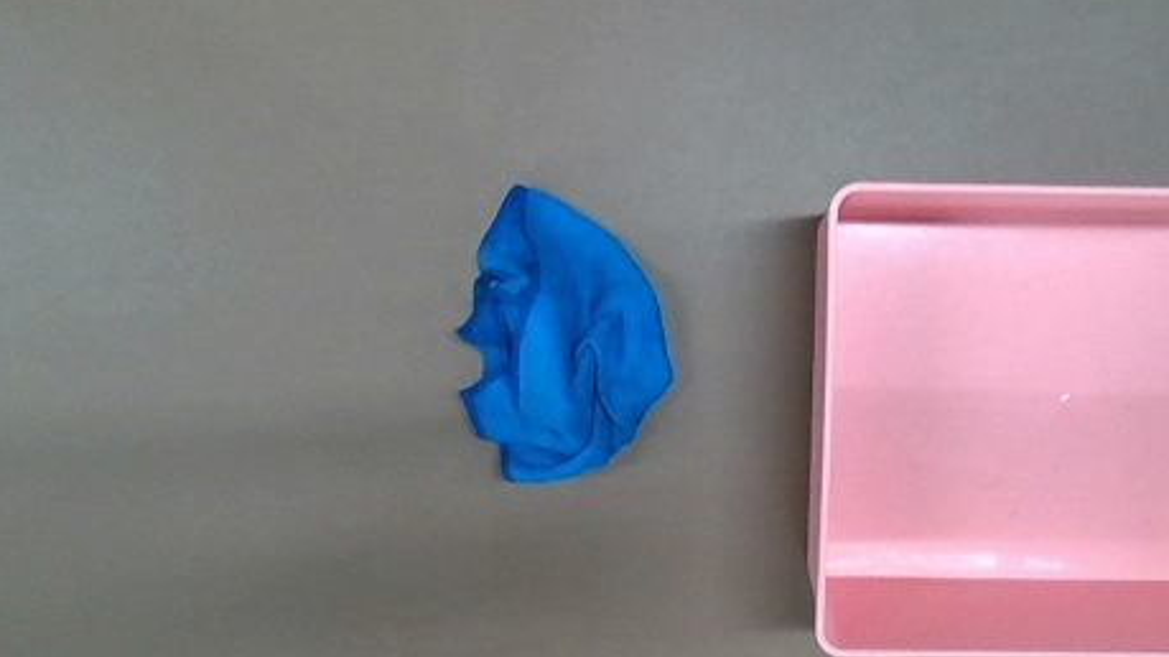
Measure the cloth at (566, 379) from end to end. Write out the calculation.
True span ≈ 15.8 cm
Opposite edges: (559, 203), (570, 475)
Span in the image = √((570 - 559)² + (475 - 203)²) = 272 px
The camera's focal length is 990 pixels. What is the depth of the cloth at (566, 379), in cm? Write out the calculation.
Distance = focal length · true span / span in the image = 990 · 15.8 / 272 = 57.5 cm
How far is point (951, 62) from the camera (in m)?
0.56
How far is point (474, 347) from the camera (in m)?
0.60
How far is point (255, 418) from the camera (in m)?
0.61
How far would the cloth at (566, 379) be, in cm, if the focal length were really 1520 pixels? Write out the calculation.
Distance = focal length · true span / span in the image = 1520 · 15.8 / 272 = 88.3 cm
